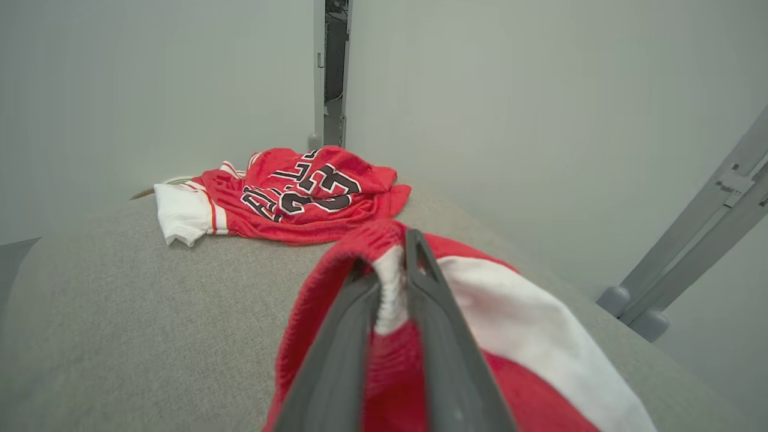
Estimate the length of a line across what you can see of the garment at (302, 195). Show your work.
Physical span ~ 31.3 cm
Edge pixels: (157, 201), (409, 192)
Apparent span = sqrt((409 - 157)**2 + (201 - 192)**2) = 252 px
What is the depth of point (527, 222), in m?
0.642
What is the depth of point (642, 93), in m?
0.440
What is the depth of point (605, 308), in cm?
54.6
